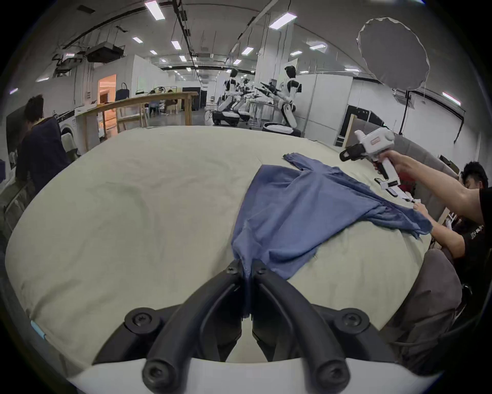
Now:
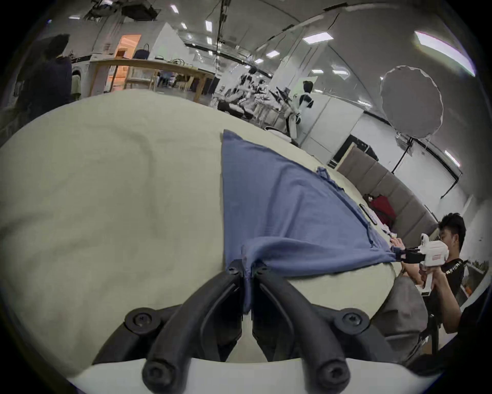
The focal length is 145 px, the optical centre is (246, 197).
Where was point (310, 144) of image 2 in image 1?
[313, 128]
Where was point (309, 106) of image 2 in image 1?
[299, 91]
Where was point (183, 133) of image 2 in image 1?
[173, 168]
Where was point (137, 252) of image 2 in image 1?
[146, 296]
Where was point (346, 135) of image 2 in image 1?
[345, 107]
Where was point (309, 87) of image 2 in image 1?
[292, 72]
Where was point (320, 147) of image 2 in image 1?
[324, 128]
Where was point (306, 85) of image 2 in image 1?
[289, 71]
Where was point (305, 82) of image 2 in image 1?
[287, 68]
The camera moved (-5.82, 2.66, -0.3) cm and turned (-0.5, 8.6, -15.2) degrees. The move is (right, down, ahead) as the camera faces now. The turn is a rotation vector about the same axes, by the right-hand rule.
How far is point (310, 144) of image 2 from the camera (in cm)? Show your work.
Match in image 1: (313, 128)
Lens distortion: too large to triangulate
Estimated depth ≈ 312.3 cm
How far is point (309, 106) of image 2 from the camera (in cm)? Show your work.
Match in image 1: (299, 91)
Lens distortion: too large to triangulate
Estimated depth ≈ 216.6 cm
